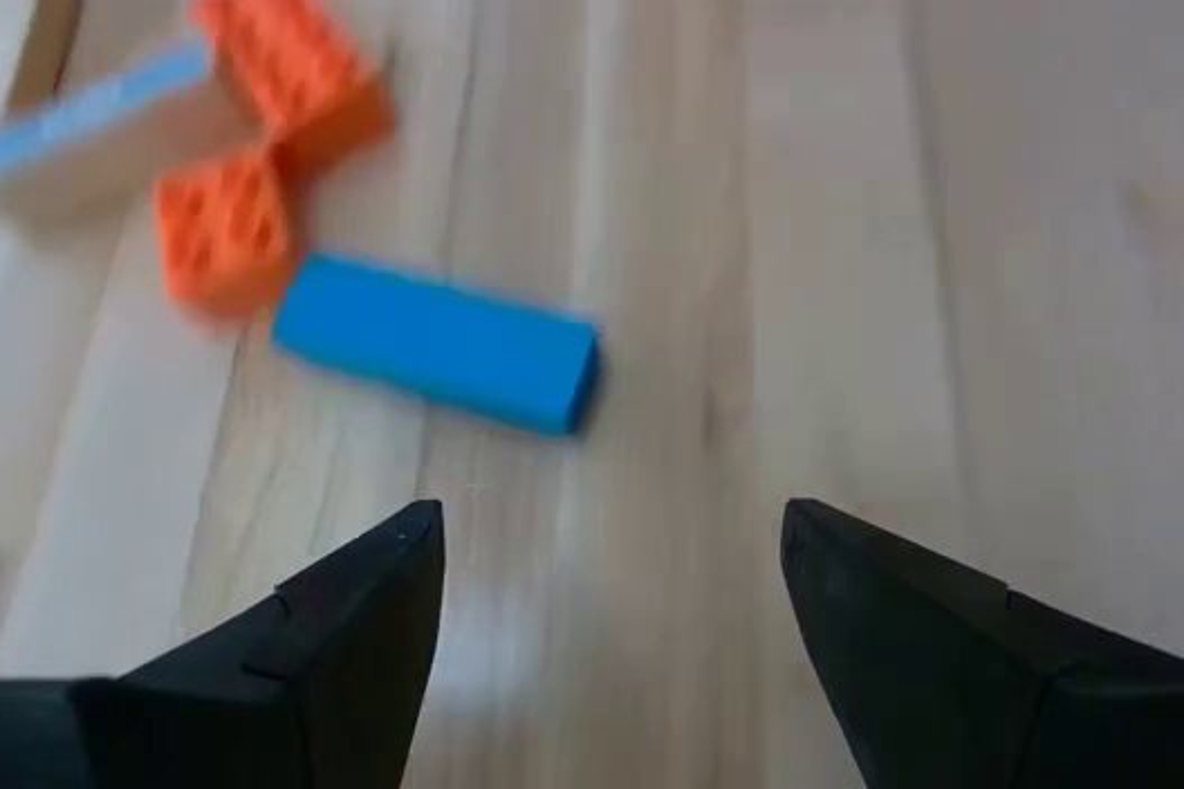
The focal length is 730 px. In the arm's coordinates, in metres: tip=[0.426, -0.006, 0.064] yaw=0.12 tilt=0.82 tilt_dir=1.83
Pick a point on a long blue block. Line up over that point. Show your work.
Long blue block: pixel (496, 357)
Going straight down, the gripper lands at: (626, 604)
Error right in the picture ~ -0.026 m
Error up in the picture ~ 0.050 m
Picture right, in the arm's axes = (cos(yaw), sin(yaw)) = (cos(0.12), sin(0.12)) = (0.993, 0.120)
Picture up, in the arm's axes = (-sin(yaw), cos(yaw)) = (-0.120, 0.993)
Move = error right * picture right + error up * picture up = -0.026 * (0.993, 0.120) + 0.050 * (-0.120, 0.993) = (-0.032, 0.047) m
Goal = tip + move = (0.426, -0.006) + (-0.032, 0.047) = (0.394, 0.041) m
Distance to move = sqrt((-0.032)**2 + 0.047**2) = 0.057 m
Lined up before the move (within 0.02 m)? 0.057 >= 0.02, so no
